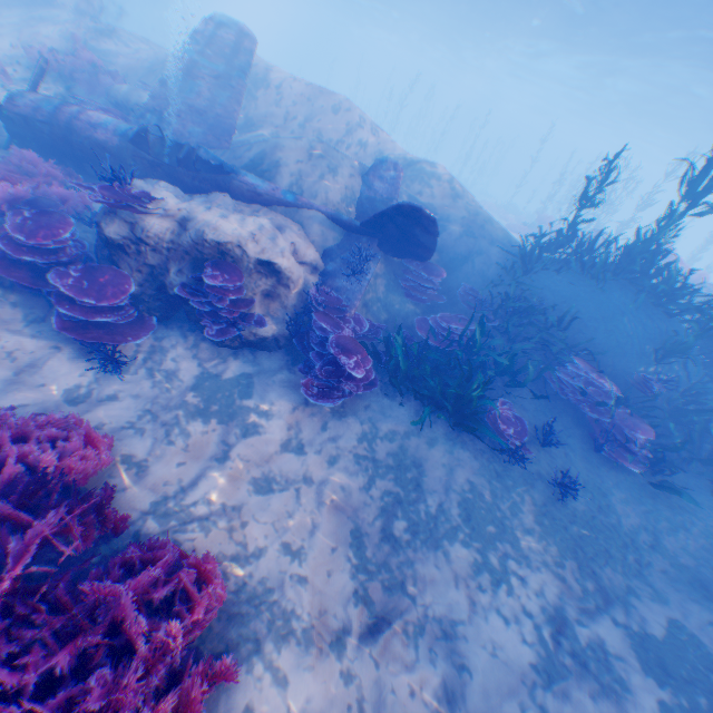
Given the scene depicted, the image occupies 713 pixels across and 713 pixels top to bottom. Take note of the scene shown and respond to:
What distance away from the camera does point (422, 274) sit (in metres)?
9.02

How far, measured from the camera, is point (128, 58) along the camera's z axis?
1480cm

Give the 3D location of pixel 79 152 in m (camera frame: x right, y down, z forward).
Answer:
(-6.55, -4.83, 8.43)

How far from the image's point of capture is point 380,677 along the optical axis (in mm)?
4020

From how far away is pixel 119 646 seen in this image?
308cm

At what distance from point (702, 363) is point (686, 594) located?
6.41 meters

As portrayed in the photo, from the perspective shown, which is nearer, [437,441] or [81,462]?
[81,462]

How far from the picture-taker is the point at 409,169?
12.2 meters

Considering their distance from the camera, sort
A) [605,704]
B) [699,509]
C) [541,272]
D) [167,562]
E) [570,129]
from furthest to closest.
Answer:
[570,129] > [541,272] > [699,509] > [605,704] > [167,562]

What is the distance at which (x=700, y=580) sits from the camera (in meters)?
5.43

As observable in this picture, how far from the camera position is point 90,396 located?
5617 millimetres

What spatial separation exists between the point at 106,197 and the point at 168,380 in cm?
322

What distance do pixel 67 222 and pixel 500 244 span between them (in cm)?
1053

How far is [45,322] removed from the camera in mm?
6035

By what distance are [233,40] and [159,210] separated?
8.86 meters

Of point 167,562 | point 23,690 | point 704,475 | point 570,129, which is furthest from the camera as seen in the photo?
point 570,129

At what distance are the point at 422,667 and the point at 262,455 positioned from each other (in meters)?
3.61

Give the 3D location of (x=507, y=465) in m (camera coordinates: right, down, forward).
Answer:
(2.82, 2.03, 6.66)

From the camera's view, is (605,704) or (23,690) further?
(605,704)

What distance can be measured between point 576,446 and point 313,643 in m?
6.11

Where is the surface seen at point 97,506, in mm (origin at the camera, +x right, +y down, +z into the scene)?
(-3031, 1753, 4172)

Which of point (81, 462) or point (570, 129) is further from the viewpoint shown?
point (570, 129)

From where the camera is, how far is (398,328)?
7.88m
